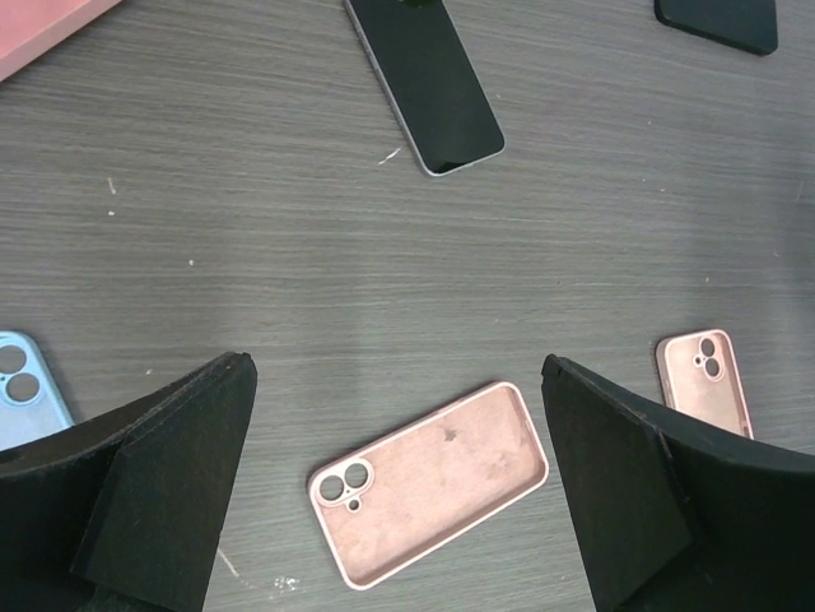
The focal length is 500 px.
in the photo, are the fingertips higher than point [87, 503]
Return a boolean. True
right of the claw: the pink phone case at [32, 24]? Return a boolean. False
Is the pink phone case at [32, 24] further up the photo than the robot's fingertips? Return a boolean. True
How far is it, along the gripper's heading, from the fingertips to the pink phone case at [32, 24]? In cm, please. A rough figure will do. 23 cm
